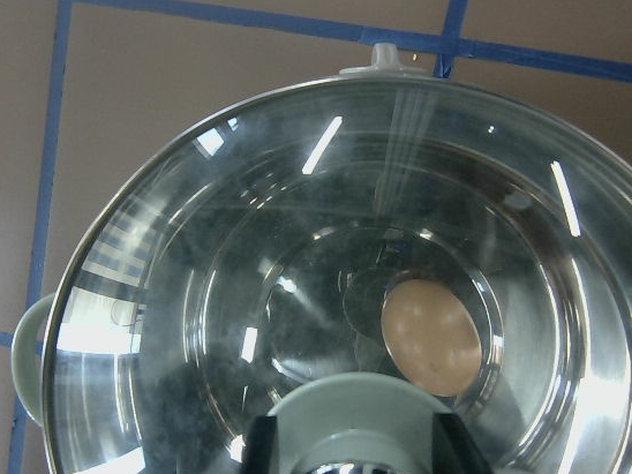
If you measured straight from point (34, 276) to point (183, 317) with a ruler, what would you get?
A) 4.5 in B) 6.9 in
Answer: B) 6.9 in
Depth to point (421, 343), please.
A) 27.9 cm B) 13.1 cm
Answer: A) 27.9 cm
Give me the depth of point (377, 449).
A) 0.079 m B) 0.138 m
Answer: B) 0.138 m
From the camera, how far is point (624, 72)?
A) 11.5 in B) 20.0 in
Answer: A) 11.5 in
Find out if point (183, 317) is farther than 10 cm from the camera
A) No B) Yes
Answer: B) Yes
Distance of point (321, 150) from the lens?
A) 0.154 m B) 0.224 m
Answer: B) 0.224 m
